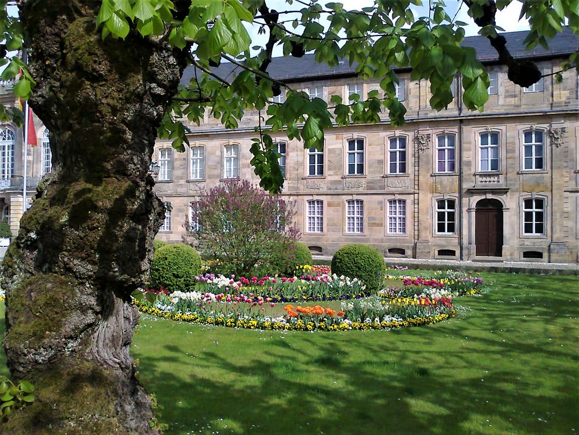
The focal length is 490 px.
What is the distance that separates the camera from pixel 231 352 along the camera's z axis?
6.61 metres

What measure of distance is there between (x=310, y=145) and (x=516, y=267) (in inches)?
691

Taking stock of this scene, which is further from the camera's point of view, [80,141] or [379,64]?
[379,64]

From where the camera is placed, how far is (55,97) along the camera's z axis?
8.25 feet

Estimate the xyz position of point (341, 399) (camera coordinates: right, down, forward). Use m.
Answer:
(0.53, 1.85, 4.96)

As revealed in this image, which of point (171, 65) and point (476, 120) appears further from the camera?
point (476, 120)

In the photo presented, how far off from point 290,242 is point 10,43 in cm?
1031

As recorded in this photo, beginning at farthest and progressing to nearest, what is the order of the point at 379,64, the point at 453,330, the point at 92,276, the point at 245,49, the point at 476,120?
1. the point at 476,120
2. the point at 453,330
3. the point at 379,64
4. the point at 92,276
5. the point at 245,49

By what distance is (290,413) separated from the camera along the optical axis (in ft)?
15.1

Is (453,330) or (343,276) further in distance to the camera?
(343,276)

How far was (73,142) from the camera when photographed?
98.1 inches

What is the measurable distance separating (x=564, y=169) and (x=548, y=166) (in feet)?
2.16

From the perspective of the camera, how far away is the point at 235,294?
1089cm

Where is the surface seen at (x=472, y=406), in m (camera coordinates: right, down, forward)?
(1.82, 1.88, 4.86)

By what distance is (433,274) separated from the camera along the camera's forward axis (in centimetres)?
1628

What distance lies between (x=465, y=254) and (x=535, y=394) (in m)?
18.2

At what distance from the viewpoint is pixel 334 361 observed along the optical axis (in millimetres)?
6191

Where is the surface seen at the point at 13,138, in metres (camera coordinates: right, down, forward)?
(-19.85, -5.64, 35.16)

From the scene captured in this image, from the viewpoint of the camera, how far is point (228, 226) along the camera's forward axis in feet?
43.2

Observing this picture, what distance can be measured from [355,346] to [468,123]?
1868 centimetres

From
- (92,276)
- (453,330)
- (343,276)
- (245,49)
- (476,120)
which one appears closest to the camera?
(245,49)

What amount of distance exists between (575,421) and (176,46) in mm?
4701

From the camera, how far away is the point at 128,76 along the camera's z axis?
8.09 ft
